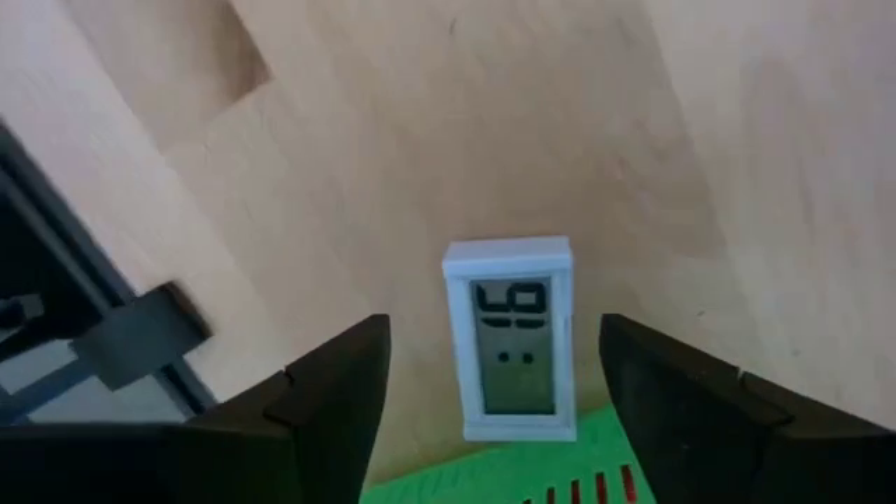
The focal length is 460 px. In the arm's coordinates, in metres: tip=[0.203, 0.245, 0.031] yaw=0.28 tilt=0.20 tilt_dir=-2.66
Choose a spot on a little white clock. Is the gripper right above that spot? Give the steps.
Little white clock: at (508, 275)
Spot straight below the gripper: (503, 286)
Error right in the image ≈ 0.001 m
Error up in the image ≈ 0.005 m
Image right, in the arm's axes = (cos(yaw), sin(yaw)) = (cos(0.28), sin(0.28)) = (0.961, 0.276)
Image up, in the arm's axes = (-sin(yaw), cos(yaw)) = (-0.276, 0.961)
Move = error right × image right + error up × image up = 0.001 × (0.961, 0.276) + 0.005 × (-0.276, 0.961) = (0.000, 0.005) m
Target = tip + move = (0.203, 0.245) + (0.000, 0.005) = (0.203, 0.250) m
Distance to move = √(0.000² + 0.005²) = 0.005 m
Lined up (within 0.02 m)? 0.005 < 0.02, so yes
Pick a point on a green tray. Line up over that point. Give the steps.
Green tray: at (508, 475)
Spot straight below the gripper: (503, 286)
Error right in the image ≈ 0.006 m
Error up in the image ≈ -0.058 m
Image right, in the arm's axes = (cos(yaw), sin(yaw)) = (cos(0.28), sin(0.28)) = (0.961, 0.276)
Image up, in the arm's axes = (-sin(yaw), cos(yaw)) = (-0.276, 0.961)
Move = error right × image right + error up × image up = 0.006 × (0.961, 0.276) + (-0.058) × (-0.276, 0.961) = (0.022, -0.054) m
Target = tip + move = (0.203, 0.245) + (0.022, -0.054) = (0.225, 0.191) m
Distance to move = √(0.022² + (-0.054)²) = 0.058 m
Lined up already (within 0.02 m)? 0.058 ≥ 0.02, so no
